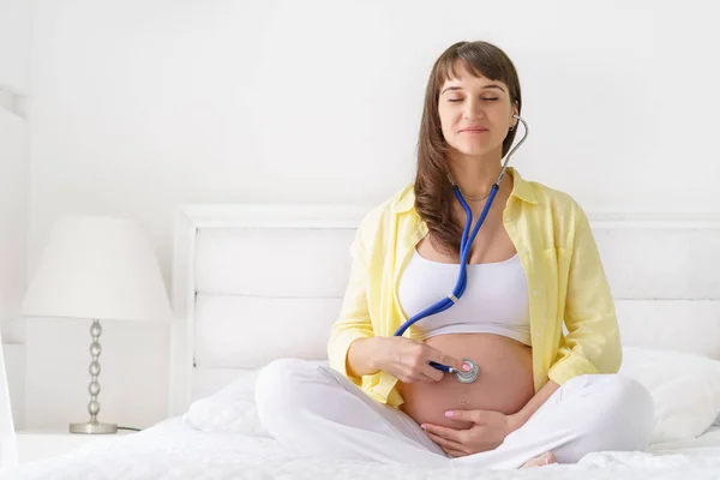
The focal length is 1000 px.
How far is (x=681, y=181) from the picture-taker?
9.26ft

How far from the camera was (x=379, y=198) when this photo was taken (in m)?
2.90

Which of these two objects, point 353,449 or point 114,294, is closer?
point 353,449

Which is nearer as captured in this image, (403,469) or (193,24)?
(403,469)

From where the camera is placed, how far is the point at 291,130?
295cm

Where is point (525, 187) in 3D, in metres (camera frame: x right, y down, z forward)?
(0.32, -0.10, 1.92)

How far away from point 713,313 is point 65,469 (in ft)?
6.37

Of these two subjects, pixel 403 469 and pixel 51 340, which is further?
pixel 51 340

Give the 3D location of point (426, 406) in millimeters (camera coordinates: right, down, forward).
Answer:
(118, 293, 1763)

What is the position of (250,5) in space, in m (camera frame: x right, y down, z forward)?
(-0.33, -0.70, 2.98)

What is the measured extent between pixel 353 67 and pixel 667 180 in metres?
0.96

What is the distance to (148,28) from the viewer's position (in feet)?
9.91

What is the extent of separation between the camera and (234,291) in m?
2.84

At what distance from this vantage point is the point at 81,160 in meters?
3.02

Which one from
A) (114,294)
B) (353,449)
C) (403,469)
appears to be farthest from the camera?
(114,294)

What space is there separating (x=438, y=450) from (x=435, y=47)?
1.50 meters

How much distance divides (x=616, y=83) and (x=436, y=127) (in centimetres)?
112

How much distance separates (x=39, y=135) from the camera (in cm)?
304

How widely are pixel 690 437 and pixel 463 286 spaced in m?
0.68

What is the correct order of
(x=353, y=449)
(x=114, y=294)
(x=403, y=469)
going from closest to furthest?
1. (x=403, y=469)
2. (x=353, y=449)
3. (x=114, y=294)

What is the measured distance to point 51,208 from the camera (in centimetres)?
302

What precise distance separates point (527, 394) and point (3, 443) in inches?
44.1

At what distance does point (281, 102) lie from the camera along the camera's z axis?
9.71 feet
